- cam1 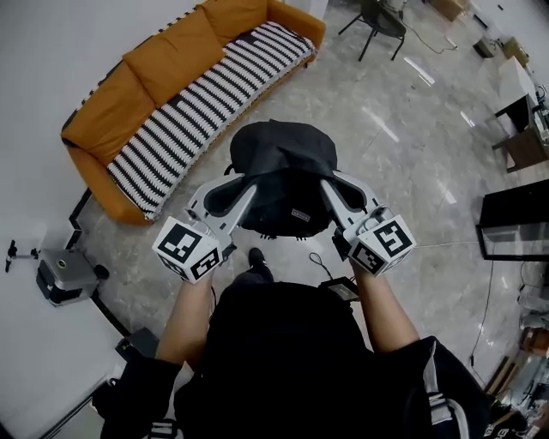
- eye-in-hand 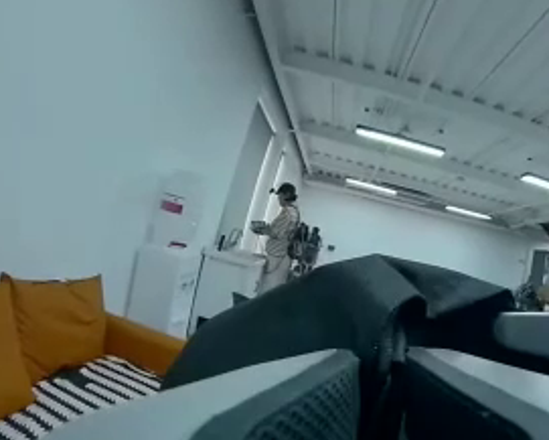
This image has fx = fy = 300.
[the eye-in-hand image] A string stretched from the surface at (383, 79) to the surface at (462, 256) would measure 4.14 m.
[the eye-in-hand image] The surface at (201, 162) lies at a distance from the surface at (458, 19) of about 2.25 m.
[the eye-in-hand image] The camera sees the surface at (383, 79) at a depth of 2.70 m.
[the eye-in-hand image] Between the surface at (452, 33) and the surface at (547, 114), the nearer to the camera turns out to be the surface at (452, 33).
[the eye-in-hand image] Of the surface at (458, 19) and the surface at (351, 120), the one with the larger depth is the surface at (351, 120).
